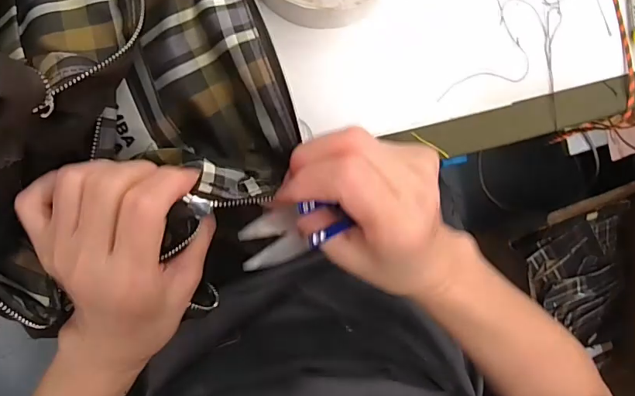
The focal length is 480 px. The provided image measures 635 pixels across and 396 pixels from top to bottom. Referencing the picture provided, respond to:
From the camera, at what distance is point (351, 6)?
24.7 centimetres

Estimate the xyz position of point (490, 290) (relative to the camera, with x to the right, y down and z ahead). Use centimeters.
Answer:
(10.6, 5.9, 27.6)

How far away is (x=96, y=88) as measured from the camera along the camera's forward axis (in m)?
0.199

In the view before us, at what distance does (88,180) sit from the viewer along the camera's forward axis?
0.601ft

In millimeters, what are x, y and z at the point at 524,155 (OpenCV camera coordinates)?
(452, -78, 967)

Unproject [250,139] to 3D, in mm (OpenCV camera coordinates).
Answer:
(-36, -32, 257)

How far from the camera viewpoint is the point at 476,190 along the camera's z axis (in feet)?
3.266

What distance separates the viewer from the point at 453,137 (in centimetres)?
29.5

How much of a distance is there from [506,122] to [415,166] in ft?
0.356

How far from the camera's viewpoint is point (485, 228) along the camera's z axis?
963mm

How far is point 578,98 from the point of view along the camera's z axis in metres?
0.292

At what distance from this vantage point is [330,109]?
0.289 m

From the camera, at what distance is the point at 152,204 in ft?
0.602
